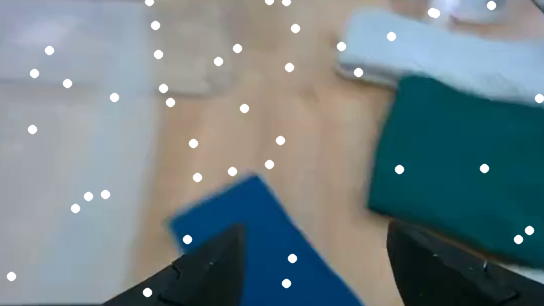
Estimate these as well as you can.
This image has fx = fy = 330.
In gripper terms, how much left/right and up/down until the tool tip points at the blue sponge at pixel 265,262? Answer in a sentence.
In the plane normal to the approach direction, the tool must move to align with the blue sponge at pixel 265,262 by 0.021 m left and 0.057 m down.
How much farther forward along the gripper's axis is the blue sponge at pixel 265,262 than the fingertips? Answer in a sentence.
The approach depth from the fingertips to the blue sponge at pixel 265,262 is about 0.065 m.
